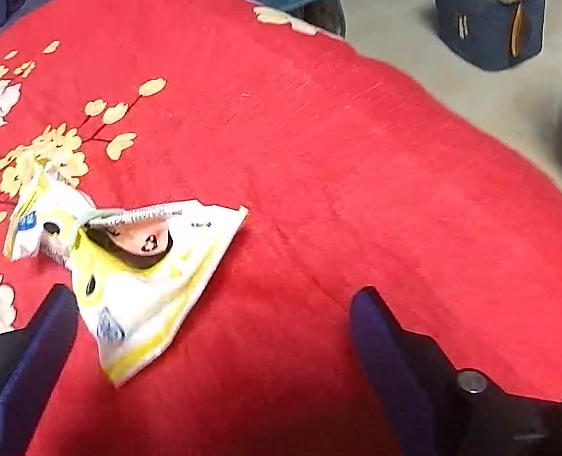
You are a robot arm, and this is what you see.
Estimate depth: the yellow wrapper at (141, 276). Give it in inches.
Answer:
5.8 inches
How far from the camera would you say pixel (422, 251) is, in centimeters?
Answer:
14.7 centimeters
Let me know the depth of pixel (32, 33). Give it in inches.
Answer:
15.2 inches
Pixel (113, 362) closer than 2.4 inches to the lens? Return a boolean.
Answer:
false
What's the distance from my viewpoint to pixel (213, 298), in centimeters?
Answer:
15.8 centimeters
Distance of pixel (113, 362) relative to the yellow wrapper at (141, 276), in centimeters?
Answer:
3.3 centimeters
